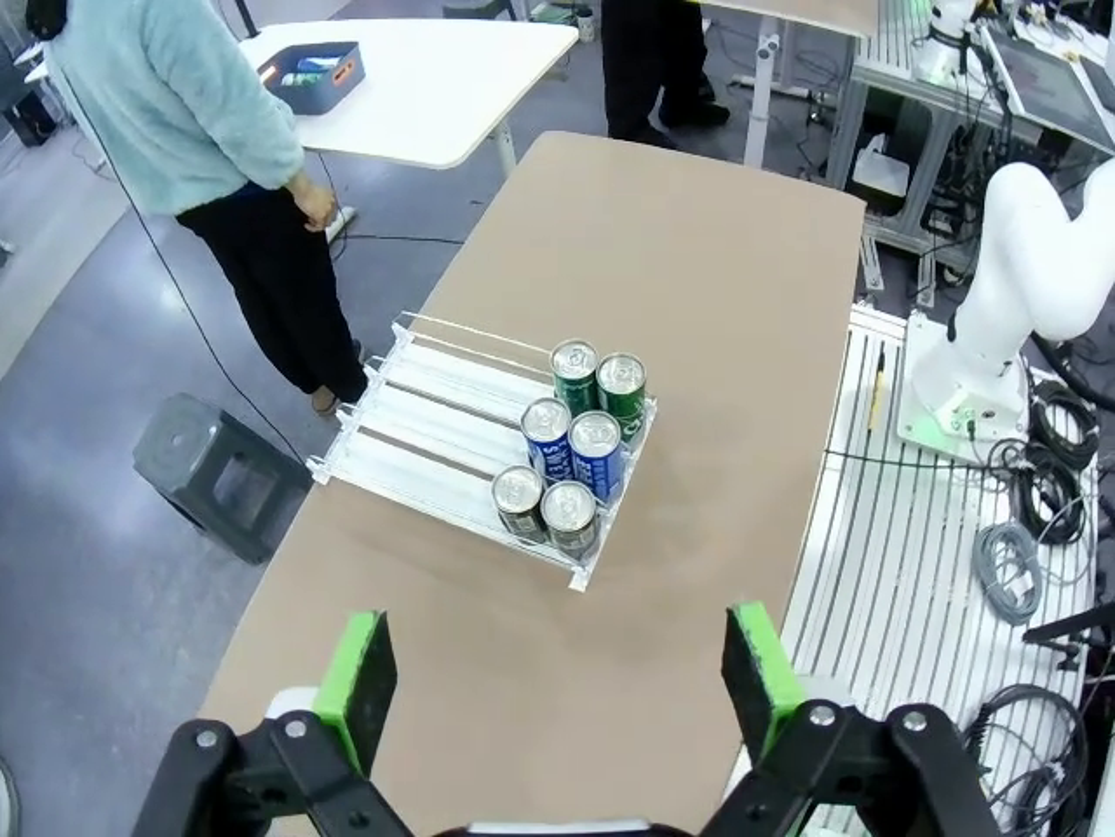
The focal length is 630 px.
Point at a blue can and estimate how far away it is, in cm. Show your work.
Location: (594, 431)
Edge pixels: (573, 458), (621, 455)
Span in the image = sqrt((621 - 573)^2 + (458 - 455)^2) = 48 px
Real span: about 4.9 cm
Distance = focal length * real span / span in the image = 630 * 4.9 / 48 = 64.3 cm
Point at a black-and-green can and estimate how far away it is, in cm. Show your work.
Location: (621, 375)
Edge pixels: (598, 399), (643, 399)
Span in the image = 643 - 598 = 45 px
Real span: about 4.7 cm
Distance = focal length * real span / span in the image = 630 * 4.7 / 45 = 65.8 cm
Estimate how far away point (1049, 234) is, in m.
0.55
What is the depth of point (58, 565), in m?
1.70
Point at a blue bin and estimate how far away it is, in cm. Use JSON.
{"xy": [310, 100], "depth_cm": 121.7}
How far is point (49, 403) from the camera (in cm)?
208.6
